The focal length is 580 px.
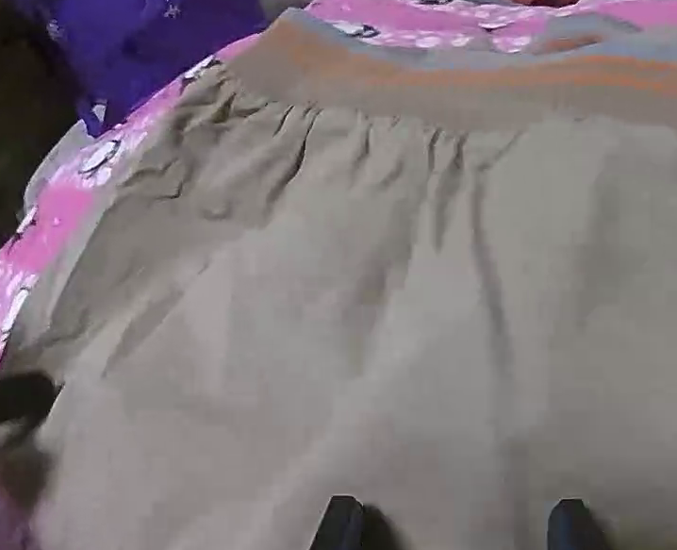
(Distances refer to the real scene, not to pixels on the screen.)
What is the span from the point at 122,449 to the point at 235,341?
5.7 centimetres

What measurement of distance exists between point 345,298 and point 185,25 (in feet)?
1.876

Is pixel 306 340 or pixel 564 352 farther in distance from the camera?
pixel 306 340

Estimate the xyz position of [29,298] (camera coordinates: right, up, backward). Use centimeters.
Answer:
(-16.9, -0.7, -28.4)

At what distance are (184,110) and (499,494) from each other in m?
0.246

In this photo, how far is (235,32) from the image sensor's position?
66.3 cm

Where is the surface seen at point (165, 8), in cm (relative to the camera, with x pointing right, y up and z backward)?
(-21.1, 31.2, -60.9)

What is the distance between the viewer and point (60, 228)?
425mm

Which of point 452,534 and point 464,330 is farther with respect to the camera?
point 464,330

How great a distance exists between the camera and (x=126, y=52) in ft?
2.003

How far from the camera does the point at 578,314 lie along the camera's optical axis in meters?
0.138

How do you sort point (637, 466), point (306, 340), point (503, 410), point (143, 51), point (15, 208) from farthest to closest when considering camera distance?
point (15, 208) → point (143, 51) → point (306, 340) → point (503, 410) → point (637, 466)

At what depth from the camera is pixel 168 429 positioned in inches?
7.31

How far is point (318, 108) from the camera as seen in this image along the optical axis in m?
0.261

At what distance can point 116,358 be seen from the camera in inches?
8.87

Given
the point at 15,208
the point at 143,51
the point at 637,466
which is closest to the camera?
the point at 637,466

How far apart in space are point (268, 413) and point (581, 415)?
0.091 m

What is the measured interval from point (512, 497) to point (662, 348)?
52mm

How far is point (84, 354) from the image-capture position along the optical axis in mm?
243

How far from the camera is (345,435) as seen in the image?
0.147 meters

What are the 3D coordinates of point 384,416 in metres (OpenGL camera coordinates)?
(0.011, -0.036, -0.145)

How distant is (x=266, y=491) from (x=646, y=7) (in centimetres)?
38.6

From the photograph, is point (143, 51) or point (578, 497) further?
point (143, 51)
